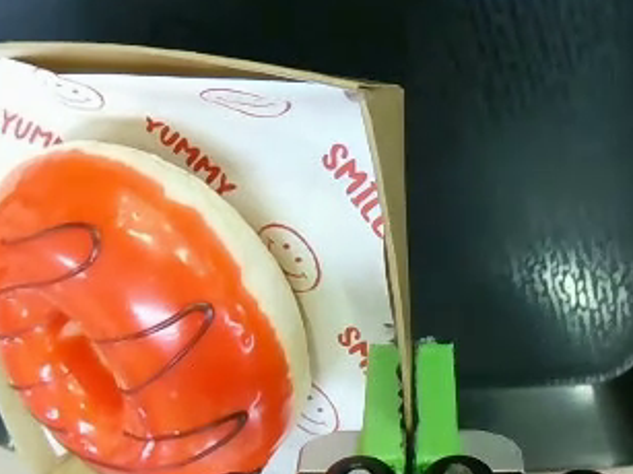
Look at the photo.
range to pixel (322, 367):
16.1 centimetres.
closer to camera (pixel (365, 46) vs the red donut near (130, 322)):
The red donut near (130, 322).
more distant of pixel (223, 227) / pixel (516, 97):
Pixel (516, 97).
pixel (324, 316) z distance from camera:
15.4 centimetres.
depth diff pixel (421, 186) - pixel (19, 246):
7.1 centimetres.
